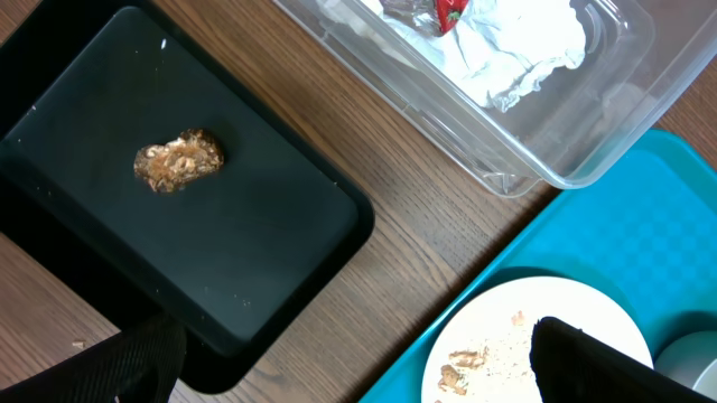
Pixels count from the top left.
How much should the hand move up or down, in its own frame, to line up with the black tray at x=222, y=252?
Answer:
down by 9.5 centimeters
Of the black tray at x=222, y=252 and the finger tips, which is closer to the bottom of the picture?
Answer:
the finger tips
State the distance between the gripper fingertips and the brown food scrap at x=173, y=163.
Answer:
about 23.4 centimeters
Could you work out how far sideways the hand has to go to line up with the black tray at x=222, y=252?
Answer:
left by 11.2 centimeters
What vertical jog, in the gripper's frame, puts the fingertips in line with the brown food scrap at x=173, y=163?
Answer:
down by 2.2 centimeters
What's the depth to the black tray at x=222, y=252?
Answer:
about 29.6 centimeters
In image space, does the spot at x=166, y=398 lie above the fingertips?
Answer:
no
